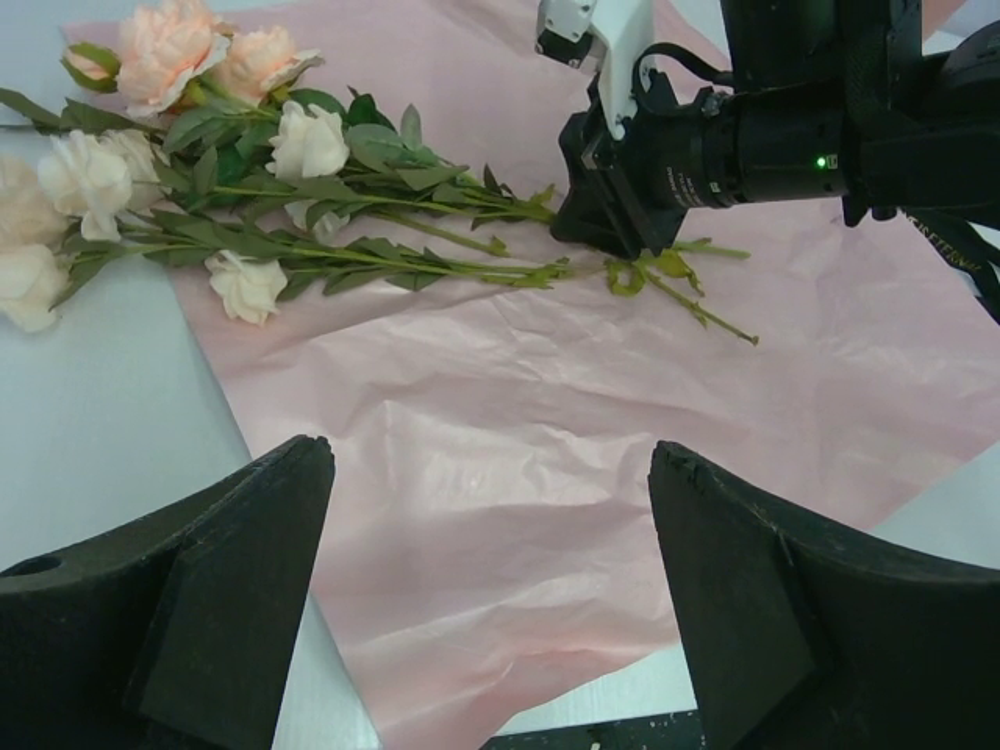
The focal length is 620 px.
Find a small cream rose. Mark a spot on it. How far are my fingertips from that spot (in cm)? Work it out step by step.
Where the fingertips would meet: pixel (487, 453), depth ≈ 14.9 cm
Small cream rose: pixel (247, 288), depth ≈ 34.1 cm
Ahead = object depth − fingertip depth = 34.1 − 14.9 = 19.2 cm
Right of the fingertips ≈ -13.9 cm
Down from the fingertips ≈ -6.8 cm
Straight-line distance = √(ahead² + right² + down²) = √(19.2² + (-13.9)² + (-6.8)²) = 24.7 cm
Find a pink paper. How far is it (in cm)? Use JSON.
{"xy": [494, 421], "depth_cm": 37.3}
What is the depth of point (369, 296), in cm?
38.0
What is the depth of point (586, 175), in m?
0.346
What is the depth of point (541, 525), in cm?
35.2
